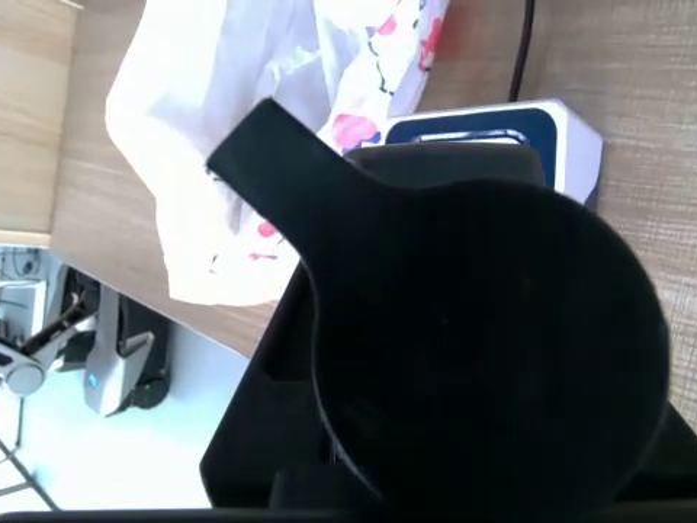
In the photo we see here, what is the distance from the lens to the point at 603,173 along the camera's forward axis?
0.23m

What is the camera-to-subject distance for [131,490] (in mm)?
1890

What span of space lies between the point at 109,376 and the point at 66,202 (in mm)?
1183

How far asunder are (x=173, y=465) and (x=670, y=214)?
186.8 cm

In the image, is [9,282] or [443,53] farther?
[9,282]

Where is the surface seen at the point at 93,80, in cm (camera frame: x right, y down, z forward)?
(-31.2, -22.3, 59.8)

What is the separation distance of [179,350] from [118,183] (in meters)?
1.36

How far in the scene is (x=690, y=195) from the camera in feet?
0.68

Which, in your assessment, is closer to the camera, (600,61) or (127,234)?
(600,61)

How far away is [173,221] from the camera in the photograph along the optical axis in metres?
0.33

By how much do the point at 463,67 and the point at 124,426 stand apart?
82.69 inches

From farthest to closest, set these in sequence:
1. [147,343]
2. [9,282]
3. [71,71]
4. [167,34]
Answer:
[9,282], [147,343], [71,71], [167,34]

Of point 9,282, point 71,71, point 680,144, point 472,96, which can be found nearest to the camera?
point 680,144

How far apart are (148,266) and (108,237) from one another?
95mm

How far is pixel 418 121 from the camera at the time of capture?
0.742ft

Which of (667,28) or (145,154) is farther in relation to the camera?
(145,154)

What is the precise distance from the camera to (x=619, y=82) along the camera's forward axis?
231 millimetres

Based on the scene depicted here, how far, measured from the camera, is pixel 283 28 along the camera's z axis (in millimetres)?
361

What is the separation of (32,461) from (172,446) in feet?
4.11

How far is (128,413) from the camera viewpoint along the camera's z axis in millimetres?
1955

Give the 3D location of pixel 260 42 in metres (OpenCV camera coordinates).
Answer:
(-0.067, -0.168, 0.366)

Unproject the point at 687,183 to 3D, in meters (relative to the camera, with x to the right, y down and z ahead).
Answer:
(0.157, -0.036, 0.209)

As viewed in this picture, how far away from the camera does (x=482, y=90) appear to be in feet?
0.90
